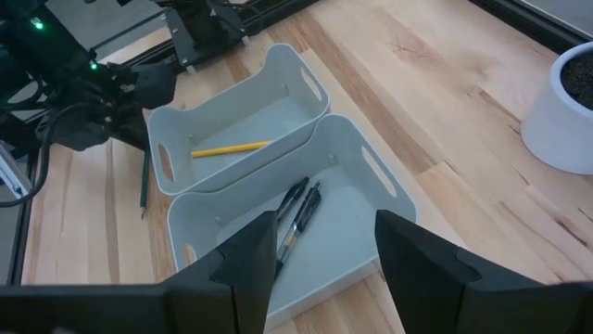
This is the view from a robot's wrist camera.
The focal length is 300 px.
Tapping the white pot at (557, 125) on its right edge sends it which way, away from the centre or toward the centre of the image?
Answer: toward the centre
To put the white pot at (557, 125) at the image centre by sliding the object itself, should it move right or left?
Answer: left
